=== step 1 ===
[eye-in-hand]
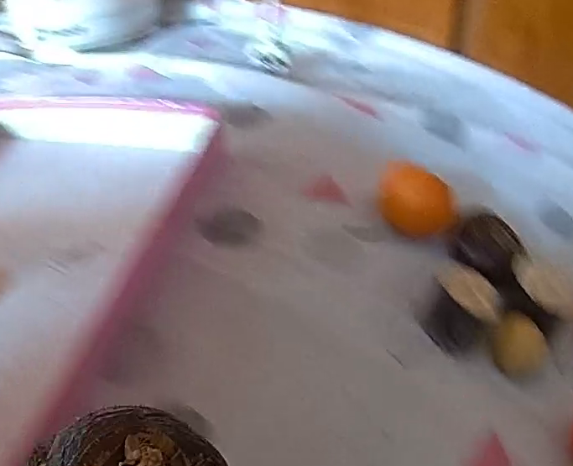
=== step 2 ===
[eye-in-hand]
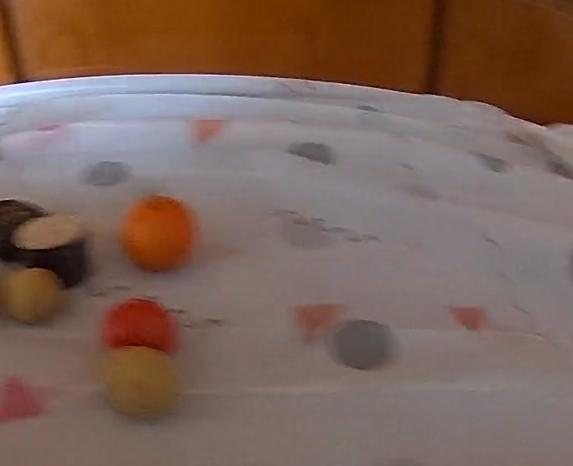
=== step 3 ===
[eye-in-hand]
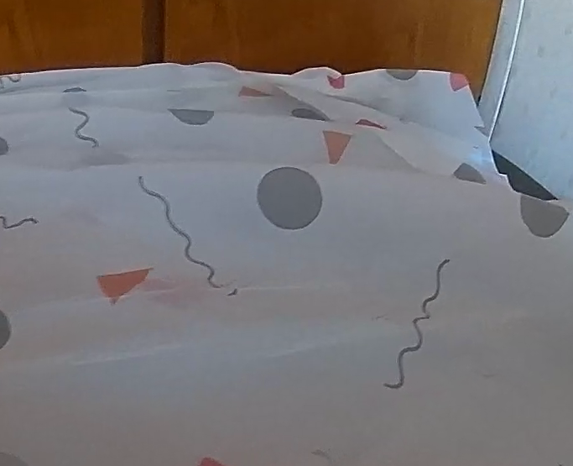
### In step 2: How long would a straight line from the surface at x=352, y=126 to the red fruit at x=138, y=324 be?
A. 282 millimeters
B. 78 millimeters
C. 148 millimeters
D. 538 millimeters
A. 282 millimeters

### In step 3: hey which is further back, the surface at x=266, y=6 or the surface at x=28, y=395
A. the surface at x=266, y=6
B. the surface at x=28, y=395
A. the surface at x=266, y=6

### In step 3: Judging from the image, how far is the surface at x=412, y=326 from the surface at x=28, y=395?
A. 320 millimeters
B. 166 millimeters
B. 166 millimeters

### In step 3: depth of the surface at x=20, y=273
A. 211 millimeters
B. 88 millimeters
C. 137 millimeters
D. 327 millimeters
A. 211 millimeters

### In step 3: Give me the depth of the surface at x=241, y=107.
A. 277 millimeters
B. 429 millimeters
B. 429 millimeters

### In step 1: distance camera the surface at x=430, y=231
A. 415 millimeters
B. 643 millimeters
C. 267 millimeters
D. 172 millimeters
C. 267 millimeters

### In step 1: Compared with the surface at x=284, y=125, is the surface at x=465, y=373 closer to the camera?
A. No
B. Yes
B. Yes

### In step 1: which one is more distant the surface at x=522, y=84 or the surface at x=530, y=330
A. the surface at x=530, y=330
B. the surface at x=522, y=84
B. the surface at x=522, y=84

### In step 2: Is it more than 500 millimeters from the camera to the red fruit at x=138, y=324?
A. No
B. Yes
A. No

